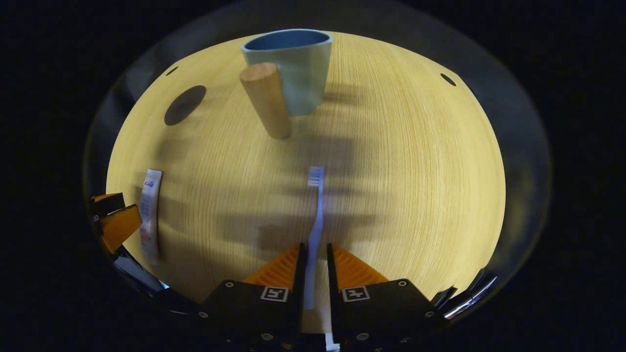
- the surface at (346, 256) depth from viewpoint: 10.8 cm.
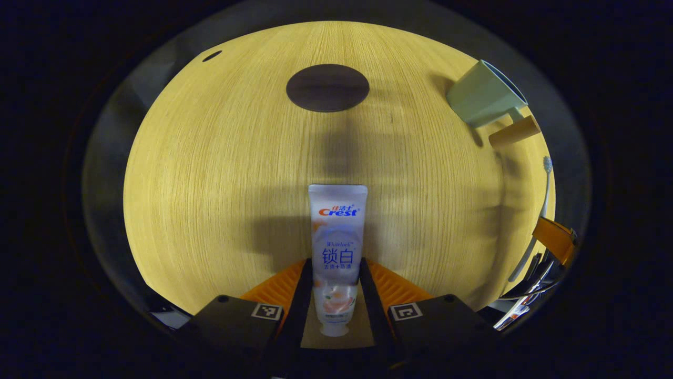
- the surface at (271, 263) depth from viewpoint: 13.7 cm.
